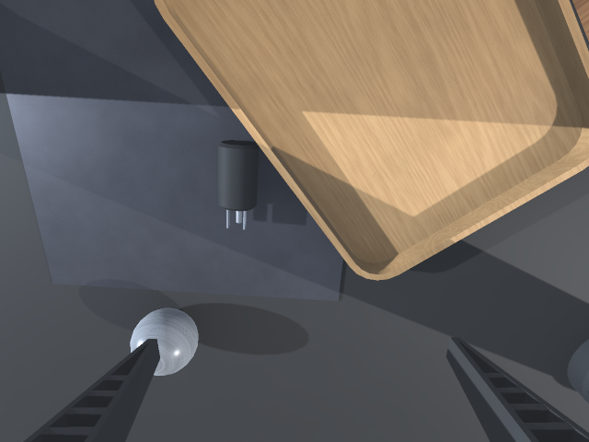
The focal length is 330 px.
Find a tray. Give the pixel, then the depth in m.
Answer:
(400, 110), 0.235 m

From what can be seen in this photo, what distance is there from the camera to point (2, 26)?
8.90 inches

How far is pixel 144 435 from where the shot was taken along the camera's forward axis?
37.2 centimetres

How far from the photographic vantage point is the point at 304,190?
0.25m

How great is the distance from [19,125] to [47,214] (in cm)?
7.1

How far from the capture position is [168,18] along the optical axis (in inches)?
7.97

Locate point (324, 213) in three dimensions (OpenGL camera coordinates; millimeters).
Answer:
(24, 6, -265)

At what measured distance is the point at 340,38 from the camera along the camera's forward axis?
22.0cm

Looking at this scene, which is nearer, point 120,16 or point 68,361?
point 120,16

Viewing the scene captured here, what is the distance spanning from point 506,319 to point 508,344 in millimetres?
29

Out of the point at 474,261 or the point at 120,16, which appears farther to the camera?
the point at 474,261

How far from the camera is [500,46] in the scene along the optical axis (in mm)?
219

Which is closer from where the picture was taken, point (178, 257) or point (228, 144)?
point (228, 144)

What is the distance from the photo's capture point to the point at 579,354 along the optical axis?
0.31m

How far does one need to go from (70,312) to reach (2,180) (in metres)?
0.13

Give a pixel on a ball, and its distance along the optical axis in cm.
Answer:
(170,338), 26.5 cm

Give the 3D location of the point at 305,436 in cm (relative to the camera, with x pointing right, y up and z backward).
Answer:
(1.2, -23.7, -36.4)

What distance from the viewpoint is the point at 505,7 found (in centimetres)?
21.1

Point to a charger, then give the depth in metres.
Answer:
(237,178), 0.232 metres

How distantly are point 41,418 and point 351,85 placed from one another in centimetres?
46.8
